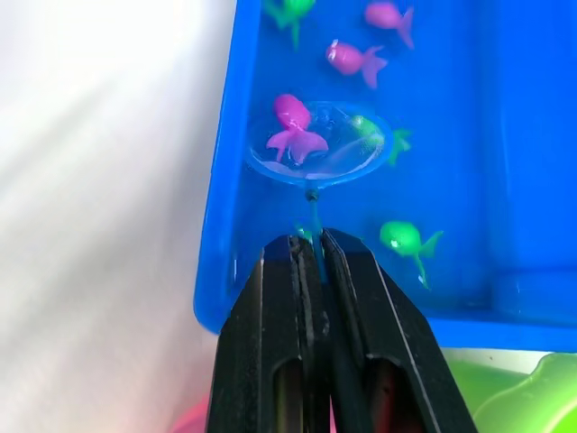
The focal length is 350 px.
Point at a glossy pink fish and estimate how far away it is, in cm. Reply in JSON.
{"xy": [293, 115], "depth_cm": 17.7}
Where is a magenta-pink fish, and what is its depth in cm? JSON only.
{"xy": [381, 13], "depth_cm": 21.3}
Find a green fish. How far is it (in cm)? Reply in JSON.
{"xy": [401, 236], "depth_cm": 17.6}
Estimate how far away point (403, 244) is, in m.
0.176
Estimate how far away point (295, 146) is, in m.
0.166
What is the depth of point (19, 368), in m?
0.163
